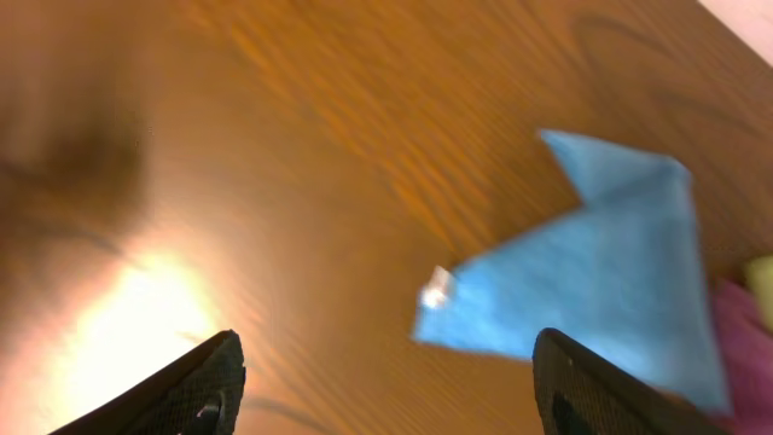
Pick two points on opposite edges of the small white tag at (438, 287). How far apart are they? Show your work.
Physical span ~ 3.5 cm
Opposite edges: (428, 307), (447, 271)
Span in pixels = sqrt((447 - 428)**2 + (307 - 271)**2) = 41 px
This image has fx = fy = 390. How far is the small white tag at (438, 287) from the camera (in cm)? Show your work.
Distance = focal length * physical span / span in pixels = 390 * 3.5 / 41 = 33.3 cm
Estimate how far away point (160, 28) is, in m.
0.334
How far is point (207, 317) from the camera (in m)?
0.319
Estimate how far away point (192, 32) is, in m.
0.337
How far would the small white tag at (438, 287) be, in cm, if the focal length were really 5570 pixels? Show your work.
Distance = focal length * physical span / span in pixels = 5570 * 3.5 / 41 = 475.5 cm
